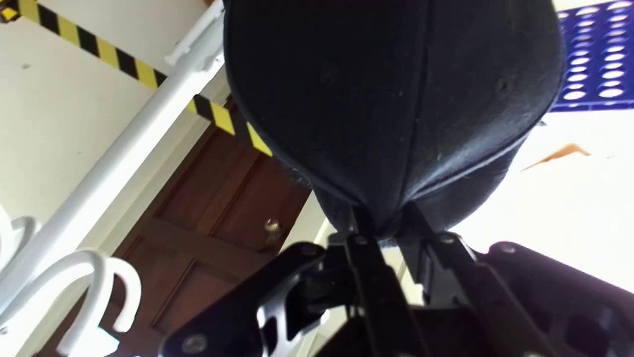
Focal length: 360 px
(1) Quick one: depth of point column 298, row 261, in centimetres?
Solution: 11.3 centimetres
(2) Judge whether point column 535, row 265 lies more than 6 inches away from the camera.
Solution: No
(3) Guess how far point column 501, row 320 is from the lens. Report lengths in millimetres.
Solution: 80 millimetres
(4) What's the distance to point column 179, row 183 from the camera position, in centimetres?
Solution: 191.4 centimetres
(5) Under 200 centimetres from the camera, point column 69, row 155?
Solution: Yes
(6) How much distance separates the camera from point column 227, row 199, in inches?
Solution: 70.6 inches
